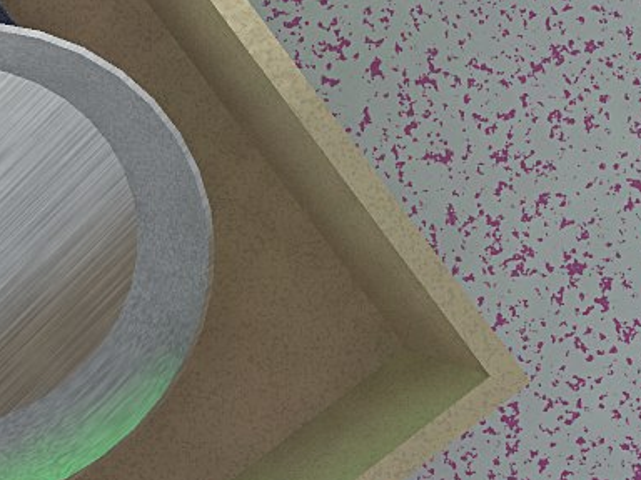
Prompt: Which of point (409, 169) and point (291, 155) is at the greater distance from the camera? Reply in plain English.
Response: Between point (409, 169) and point (291, 155), the more distant from the lens is point (409, 169).

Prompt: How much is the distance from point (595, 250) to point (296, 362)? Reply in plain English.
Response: As the crow flies, point (595, 250) to point (296, 362) is 17.6 centimetres.

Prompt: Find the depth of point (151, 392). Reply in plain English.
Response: In this image, the depth of point (151, 392) is roughly 63.9 centimetres.

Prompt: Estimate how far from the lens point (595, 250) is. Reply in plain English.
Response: Along the camera's viewing axis, point (595, 250) is 71.9 centimetres out.

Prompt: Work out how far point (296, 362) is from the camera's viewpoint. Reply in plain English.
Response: From the lens, point (296, 362) is about 69.2 centimetres away.

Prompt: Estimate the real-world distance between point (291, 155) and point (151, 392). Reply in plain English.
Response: The actual distance between point (291, 155) and point (151, 392) is close to 14.0 centimetres.

